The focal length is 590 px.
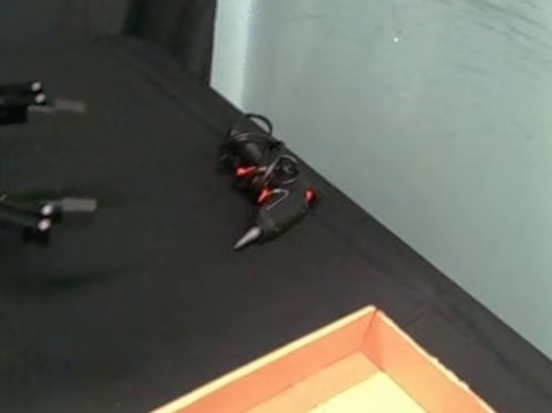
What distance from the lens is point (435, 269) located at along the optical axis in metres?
0.52

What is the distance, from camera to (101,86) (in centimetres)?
68.5

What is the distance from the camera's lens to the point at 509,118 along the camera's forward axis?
2.418ft

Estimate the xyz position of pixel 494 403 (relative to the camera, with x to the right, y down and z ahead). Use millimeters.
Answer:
(156, 141, 404)

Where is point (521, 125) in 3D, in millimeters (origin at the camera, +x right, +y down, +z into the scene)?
(303, -99, 726)

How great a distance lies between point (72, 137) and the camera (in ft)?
1.90

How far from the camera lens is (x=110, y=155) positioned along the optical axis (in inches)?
22.41

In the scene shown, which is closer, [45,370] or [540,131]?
[45,370]

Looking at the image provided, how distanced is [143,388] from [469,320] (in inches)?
10.58

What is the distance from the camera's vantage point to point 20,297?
0.40m

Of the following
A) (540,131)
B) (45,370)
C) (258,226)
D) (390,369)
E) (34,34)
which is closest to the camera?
(45,370)

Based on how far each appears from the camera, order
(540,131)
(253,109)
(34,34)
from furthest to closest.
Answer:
1. (253,109)
2. (34,34)
3. (540,131)

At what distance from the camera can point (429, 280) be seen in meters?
0.51

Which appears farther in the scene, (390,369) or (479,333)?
(479,333)

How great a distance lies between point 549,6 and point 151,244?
0.53 meters

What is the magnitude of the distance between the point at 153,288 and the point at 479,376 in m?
0.25

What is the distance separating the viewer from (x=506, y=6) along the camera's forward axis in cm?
71.7

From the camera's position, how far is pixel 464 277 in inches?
33.00

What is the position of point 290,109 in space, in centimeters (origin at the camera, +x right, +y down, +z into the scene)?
(2.7, -17.3, 107.3)

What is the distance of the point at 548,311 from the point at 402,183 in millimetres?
280

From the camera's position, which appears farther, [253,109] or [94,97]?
[253,109]

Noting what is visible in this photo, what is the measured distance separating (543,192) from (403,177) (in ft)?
0.73

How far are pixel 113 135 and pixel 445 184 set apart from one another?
469mm
